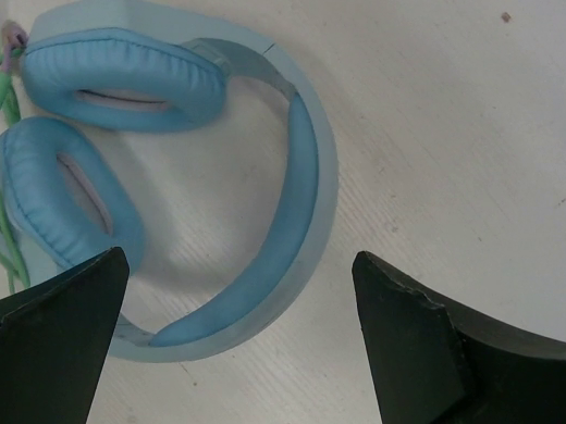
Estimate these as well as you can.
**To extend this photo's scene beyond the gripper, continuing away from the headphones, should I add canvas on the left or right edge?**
right

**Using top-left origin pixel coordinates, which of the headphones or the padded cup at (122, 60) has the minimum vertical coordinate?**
the padded cup

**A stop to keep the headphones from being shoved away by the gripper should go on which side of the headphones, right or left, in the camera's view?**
left

